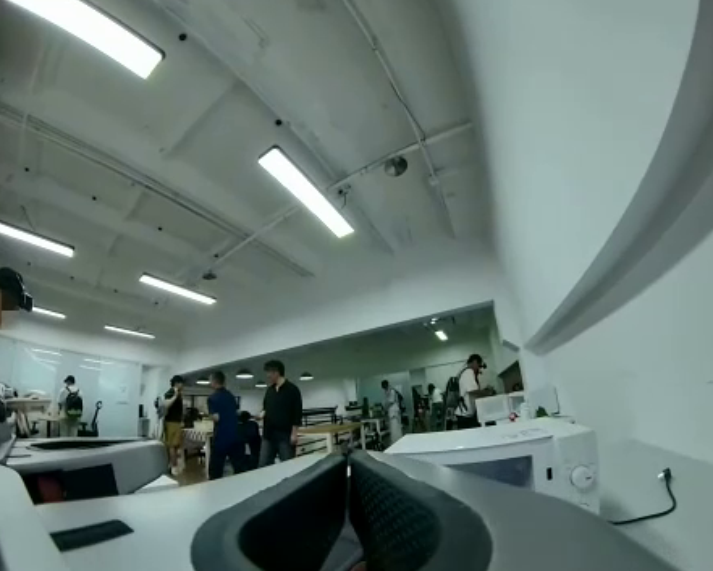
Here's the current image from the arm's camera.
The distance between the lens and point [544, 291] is 53 inches.
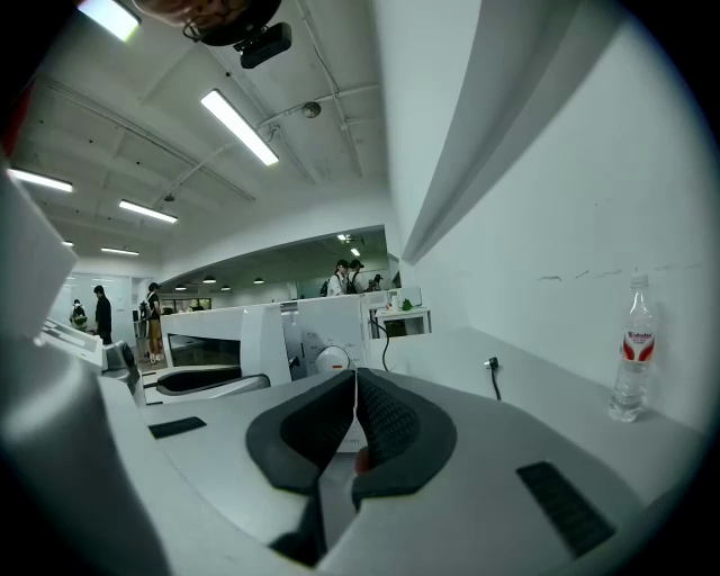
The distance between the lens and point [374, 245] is 186 inches.
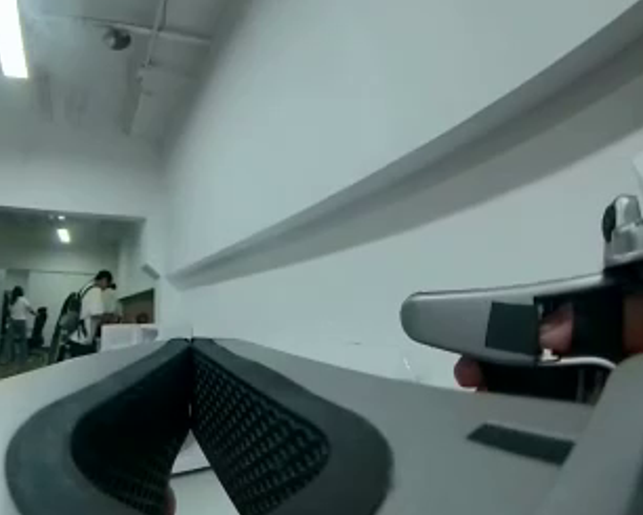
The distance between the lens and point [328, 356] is 53 inches.
